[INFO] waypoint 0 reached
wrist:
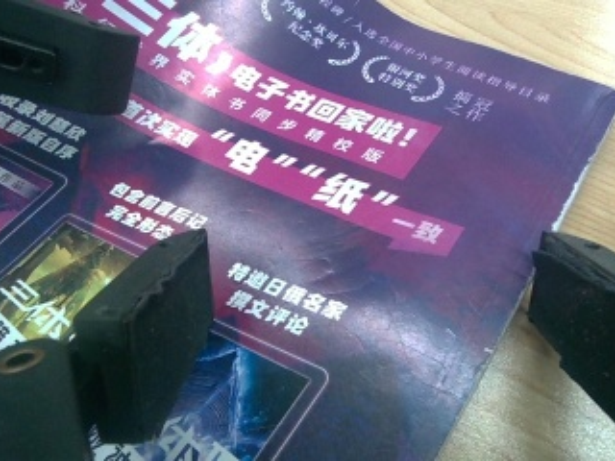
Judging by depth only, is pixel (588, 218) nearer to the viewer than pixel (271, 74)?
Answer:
yes
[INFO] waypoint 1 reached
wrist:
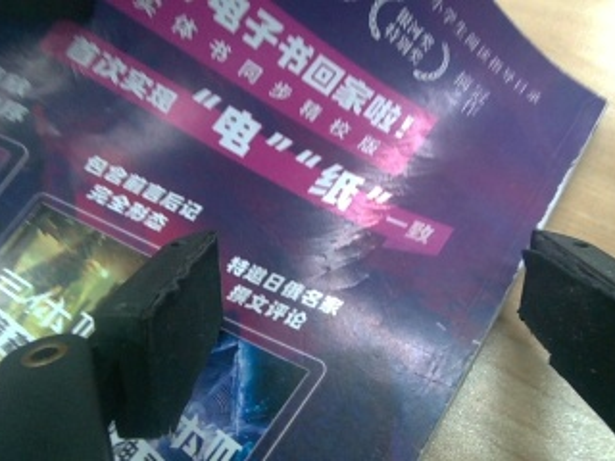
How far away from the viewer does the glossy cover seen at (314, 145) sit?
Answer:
It's 12.4 centimetres away.
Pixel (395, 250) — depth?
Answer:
Around 10.9 centimetres.
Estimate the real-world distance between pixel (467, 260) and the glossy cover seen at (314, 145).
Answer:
About 5.5 centimetres.
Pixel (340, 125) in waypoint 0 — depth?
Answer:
I'd say 12.8 centimetres.
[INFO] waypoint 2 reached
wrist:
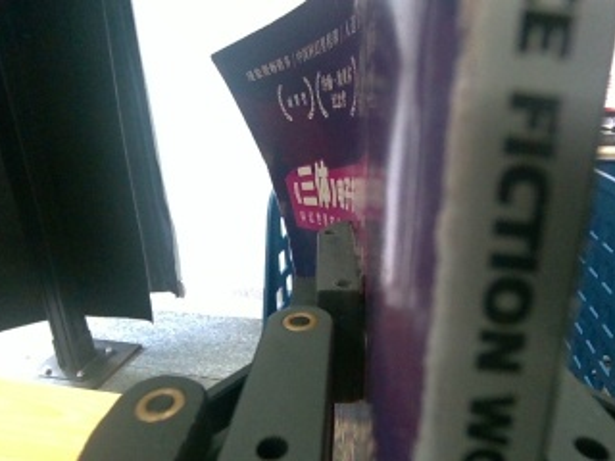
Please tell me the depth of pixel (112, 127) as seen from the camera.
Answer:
I'd estimate 130.1 centimetres.
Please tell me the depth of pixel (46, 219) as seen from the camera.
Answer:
About 136.4 centimetres.
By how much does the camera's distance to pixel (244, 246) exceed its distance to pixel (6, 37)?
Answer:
Around 61.8 centimetres, I think.
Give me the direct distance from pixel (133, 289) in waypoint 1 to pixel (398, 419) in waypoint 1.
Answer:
I'd say 6.0 centimetres.
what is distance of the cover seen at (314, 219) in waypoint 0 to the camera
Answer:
The cover seen at (314, 219) in waypoint 0 sits about 11.2 centimetres away.
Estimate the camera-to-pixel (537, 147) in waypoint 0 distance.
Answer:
The camera is 11.4 centimetres from pixel (537, 147) in waypoint 0.
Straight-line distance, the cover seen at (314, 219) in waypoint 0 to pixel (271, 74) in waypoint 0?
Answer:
My estimate is 6.0 centimetres.
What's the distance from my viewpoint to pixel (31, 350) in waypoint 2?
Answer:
That's 149.1 centimetres.
